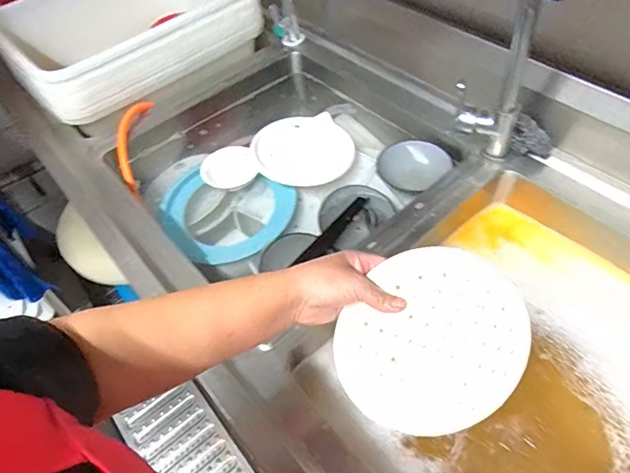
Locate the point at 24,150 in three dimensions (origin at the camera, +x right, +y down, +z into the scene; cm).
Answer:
(-88.2, -26.0, 138.3)

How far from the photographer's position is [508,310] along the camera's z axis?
472 millimetres

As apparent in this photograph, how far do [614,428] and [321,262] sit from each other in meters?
0.464

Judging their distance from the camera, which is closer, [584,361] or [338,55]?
[584,361]

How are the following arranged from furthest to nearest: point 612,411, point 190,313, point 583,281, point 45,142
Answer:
1. point 45,142
2. point 583,281
3. point 612,411
4. point 190,313

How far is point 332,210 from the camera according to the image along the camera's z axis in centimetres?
81.9

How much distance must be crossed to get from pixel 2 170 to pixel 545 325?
1.517 metres

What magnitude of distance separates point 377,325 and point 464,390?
12.0cm

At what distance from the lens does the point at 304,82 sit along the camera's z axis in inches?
41.65

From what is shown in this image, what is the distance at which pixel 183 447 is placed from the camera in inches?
27.23

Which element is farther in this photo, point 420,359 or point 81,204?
point 81,204

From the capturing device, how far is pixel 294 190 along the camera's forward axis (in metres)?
0.859

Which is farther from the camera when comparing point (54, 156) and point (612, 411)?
point (54, 156)

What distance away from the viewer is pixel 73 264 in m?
1.327

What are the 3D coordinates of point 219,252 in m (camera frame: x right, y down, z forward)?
(-0.167, 0.028, 0.798)

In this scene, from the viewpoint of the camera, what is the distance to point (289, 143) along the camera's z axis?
2.977 ft

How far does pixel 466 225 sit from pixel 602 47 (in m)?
0.327

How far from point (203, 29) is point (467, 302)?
32.84 inches

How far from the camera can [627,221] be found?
0.700 metres

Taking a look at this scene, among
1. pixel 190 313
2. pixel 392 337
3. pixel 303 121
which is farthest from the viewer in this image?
pixel 303 121

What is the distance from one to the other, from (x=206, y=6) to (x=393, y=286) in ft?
2.677

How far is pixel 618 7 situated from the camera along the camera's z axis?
2.072 ft

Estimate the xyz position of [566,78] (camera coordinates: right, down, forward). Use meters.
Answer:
(0.392, -0.246, 0.710)
